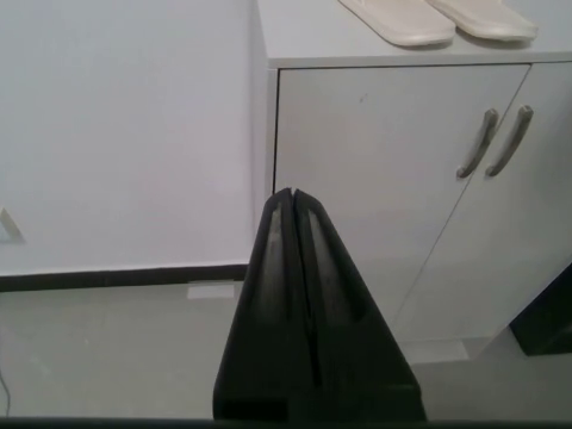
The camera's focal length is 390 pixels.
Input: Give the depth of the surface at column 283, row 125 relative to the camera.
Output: about 34 cm
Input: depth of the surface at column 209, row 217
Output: about 75 cm
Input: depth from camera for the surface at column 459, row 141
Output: about 39 cm
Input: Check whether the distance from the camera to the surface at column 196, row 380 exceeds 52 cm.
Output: yes
